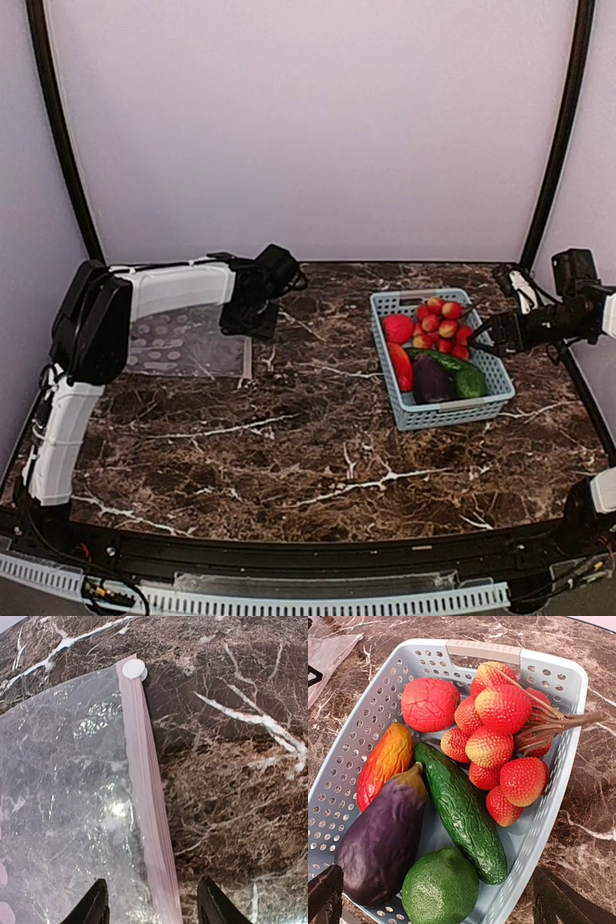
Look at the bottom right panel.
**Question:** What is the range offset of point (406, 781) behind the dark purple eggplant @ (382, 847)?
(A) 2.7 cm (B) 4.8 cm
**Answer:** (A) 2.7 cm

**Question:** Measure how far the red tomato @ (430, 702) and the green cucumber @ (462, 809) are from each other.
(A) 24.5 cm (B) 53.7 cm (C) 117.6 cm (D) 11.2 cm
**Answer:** (D) 11.2 cm

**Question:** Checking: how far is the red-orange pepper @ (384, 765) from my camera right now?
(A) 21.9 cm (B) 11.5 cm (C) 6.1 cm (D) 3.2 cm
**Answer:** (A) 21.9 cm

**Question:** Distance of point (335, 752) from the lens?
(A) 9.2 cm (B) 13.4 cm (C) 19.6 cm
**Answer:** (C) 19.6 cm

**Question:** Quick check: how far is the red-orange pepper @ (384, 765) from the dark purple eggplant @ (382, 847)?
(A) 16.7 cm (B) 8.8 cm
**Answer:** (B) 8.8 cm

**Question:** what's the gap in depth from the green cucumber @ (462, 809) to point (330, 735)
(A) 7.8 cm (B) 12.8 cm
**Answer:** (B) 12.8 cm

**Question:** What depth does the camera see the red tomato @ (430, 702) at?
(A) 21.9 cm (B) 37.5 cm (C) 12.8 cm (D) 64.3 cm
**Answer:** (A) 21.9 cm

